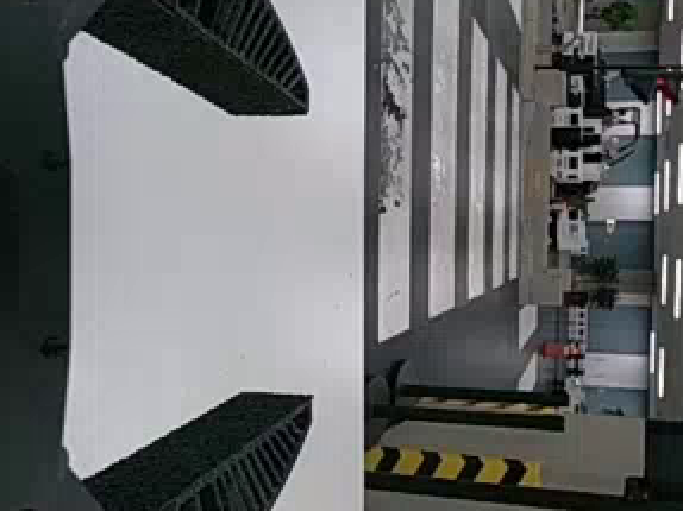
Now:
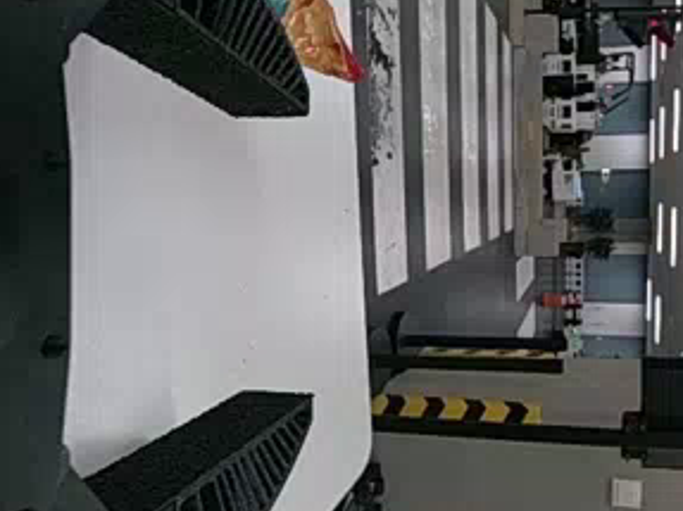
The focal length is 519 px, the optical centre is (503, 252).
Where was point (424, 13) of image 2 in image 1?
[437, 66]
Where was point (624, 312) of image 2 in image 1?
[627, 364]
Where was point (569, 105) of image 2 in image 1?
[576, 157]
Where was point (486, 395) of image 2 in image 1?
[484, 452]
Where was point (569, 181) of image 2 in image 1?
[575, 231]
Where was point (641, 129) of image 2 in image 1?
[646, 181]
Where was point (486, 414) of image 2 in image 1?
[482, 473]
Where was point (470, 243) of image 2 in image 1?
[473, 291]
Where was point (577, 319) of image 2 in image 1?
[579, 370]
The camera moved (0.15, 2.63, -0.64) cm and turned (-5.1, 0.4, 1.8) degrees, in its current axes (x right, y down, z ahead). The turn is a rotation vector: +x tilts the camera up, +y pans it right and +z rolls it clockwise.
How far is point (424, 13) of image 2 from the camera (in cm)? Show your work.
Match in image 1: (437, 66)
Lens distortion: small
Corrected for the turn = (437, 66) rotated by (5.1, -0.4, -1.8) degrees = (424, 14)
Shift in y = 14 - 13 = 1 px, too small to triangulate
Depth: about 308.9 cm
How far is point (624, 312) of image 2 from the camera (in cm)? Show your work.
Match in image 1: (627, 364)
Lens distortion: small
Corrected for the turn = (627, 364) rotated by (5.1, -0.4, -1.8) degrees = (624, 313)
Shift in y = 313 - 312 = 1 px, too small to triangulate
Depth: about 1358.8 cm
